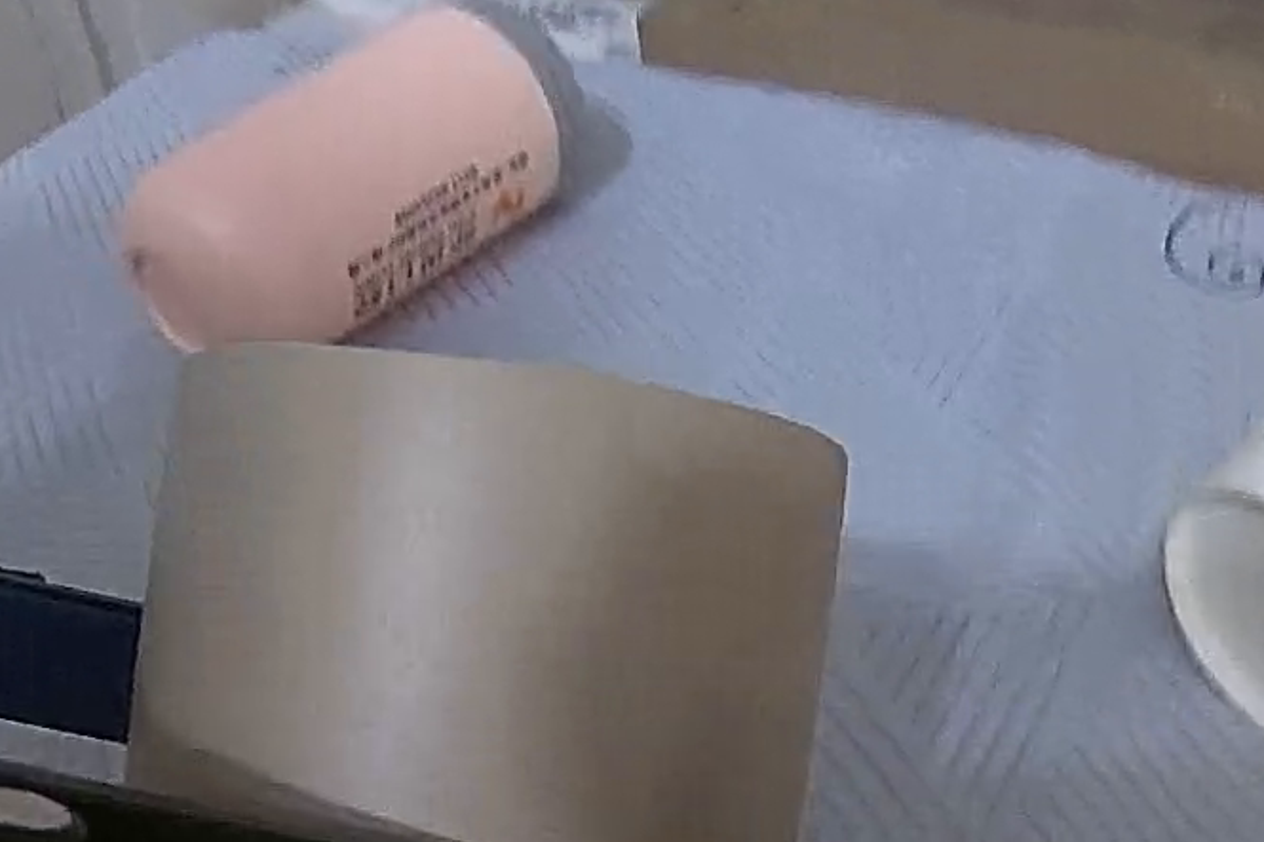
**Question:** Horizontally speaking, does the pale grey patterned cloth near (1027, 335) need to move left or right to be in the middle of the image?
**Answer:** left

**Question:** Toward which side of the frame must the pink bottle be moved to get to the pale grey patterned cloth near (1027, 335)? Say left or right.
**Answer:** right

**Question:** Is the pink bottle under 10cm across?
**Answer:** yes

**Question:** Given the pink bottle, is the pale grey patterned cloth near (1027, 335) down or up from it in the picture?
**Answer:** down

